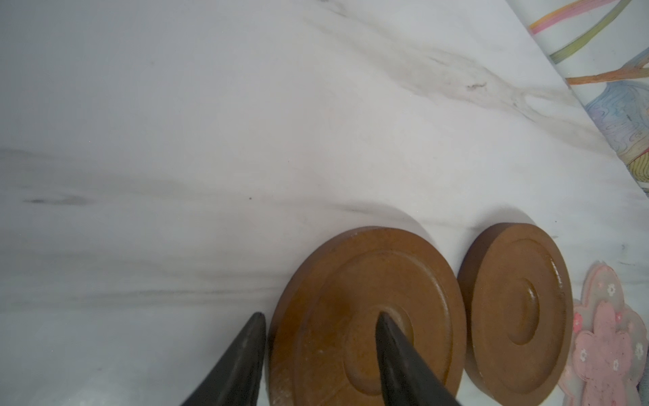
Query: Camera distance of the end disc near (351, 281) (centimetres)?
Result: About 10.6 cm
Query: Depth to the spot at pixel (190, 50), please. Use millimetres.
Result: About 95 mm
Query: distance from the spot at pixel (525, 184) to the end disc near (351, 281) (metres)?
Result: About 0.164 m
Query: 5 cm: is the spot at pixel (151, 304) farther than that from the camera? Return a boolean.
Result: True
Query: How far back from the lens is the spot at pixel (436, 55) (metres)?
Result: About 0.148 m
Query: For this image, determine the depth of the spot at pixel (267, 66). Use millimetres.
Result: About 107 mm
